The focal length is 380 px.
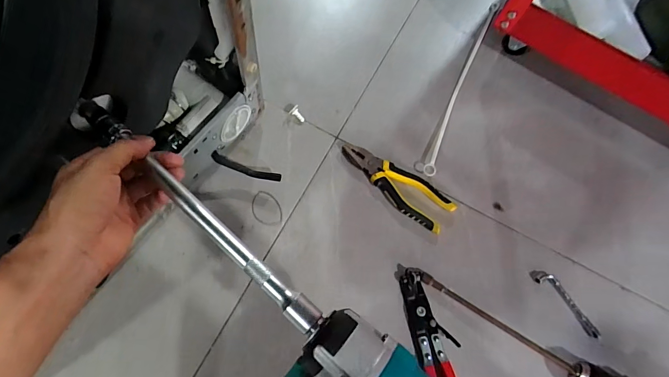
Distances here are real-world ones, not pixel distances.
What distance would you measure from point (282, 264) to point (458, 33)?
0.48m

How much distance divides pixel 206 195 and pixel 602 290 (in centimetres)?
60.4

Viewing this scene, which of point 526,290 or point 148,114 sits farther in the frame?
point 526,290

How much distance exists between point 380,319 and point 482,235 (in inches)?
7.84

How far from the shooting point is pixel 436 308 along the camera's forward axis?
1.743 feet

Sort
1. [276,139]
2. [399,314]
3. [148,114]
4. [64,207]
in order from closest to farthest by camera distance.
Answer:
[64,207] → [148,114] → [399,314] → [276,139]

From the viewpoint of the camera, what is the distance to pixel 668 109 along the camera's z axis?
0.62 m

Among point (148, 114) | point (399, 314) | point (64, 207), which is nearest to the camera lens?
point (64, 207)

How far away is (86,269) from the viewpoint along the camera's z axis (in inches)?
9.95

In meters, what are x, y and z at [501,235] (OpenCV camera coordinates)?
(0.248, 0.071, 0.579)

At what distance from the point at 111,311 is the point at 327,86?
18.44 inches

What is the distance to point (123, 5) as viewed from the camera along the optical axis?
27.5 centimetres

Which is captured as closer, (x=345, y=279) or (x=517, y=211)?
(x=345, y=279)

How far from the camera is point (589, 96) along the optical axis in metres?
0.62

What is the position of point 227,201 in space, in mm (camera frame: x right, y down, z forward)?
(-163, 19, 559)

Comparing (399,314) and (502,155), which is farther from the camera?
(502,155)

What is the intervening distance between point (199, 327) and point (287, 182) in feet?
0.79

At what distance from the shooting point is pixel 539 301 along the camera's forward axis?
1.820 feet

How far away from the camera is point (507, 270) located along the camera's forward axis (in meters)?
0.57

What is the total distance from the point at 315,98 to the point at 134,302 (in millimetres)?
411

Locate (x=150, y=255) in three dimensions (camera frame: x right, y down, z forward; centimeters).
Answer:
(-26.4, 9.6, 51.9)

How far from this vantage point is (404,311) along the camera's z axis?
0.53 meters

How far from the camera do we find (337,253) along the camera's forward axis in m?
0.55
